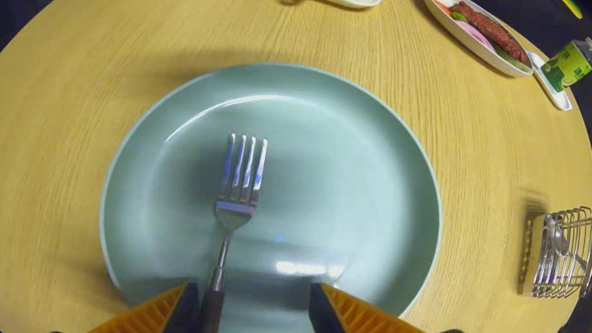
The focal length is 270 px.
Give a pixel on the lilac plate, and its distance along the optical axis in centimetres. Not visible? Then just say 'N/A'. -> N/A
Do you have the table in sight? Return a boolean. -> true
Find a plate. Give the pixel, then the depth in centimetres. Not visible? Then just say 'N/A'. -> [350, 150], 18 centimetres
